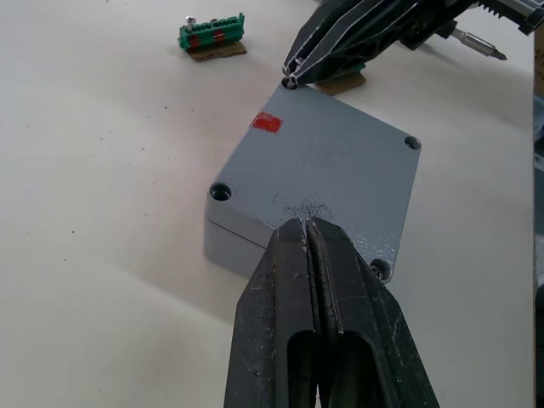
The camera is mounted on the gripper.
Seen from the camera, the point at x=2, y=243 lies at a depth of 144 millimetres.
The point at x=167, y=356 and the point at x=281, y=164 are 92 millimetres apart.
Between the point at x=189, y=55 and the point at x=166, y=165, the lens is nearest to the point at x=166, y=165.
